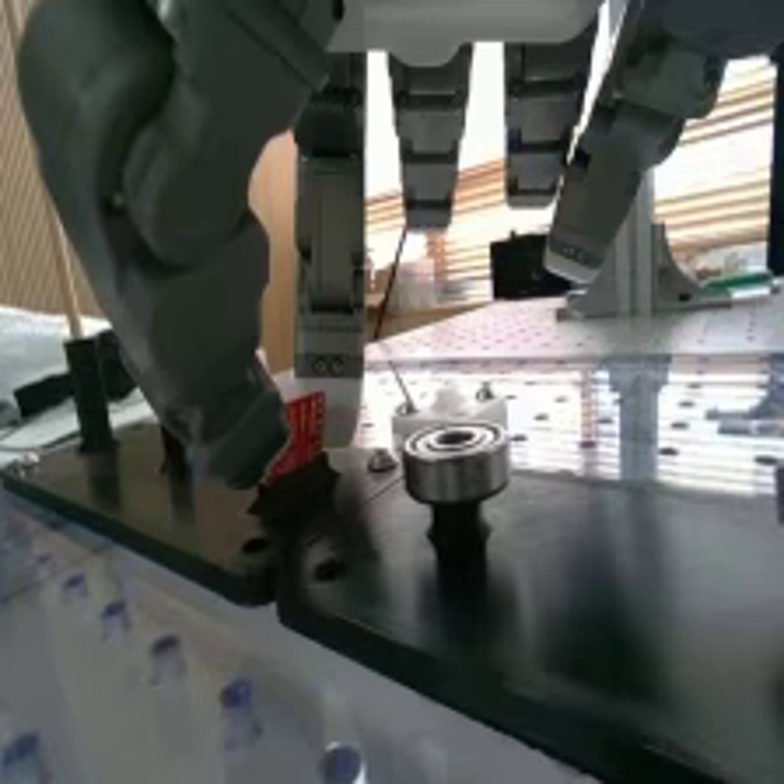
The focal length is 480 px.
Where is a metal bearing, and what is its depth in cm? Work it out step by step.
Pixel: (446, 463)
Opposite edges: (404, 463), (509, 463)
Apparent span = 509 − 404 = 105 px
Physical span ≈ 2.2 cm
Depth = focal length × physical span ÷ apparent span = 480 × 2.2 ÷ 105 = 10.1 cm
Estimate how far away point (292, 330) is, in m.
3.430
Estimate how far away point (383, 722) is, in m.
0.075
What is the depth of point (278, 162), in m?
3.312
